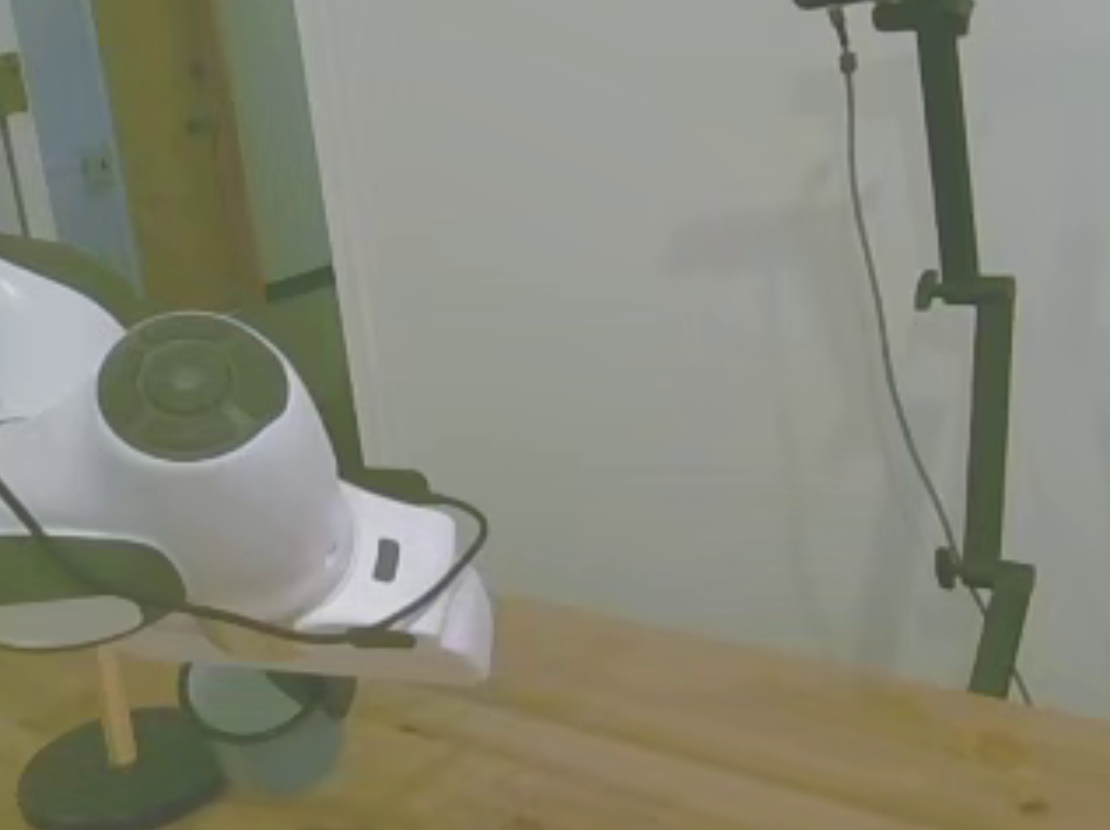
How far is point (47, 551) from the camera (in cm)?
52.7
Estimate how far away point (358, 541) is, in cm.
62.5
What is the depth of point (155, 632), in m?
0.691
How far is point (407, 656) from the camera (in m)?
0.674
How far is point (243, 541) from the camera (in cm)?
54.0
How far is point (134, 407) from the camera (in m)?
0.507
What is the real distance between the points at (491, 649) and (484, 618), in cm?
2.4
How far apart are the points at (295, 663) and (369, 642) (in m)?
0.088
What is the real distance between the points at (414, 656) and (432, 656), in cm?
0.9
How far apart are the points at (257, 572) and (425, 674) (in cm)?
16.0
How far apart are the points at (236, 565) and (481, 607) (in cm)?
15.6
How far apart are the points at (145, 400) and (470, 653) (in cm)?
22.4
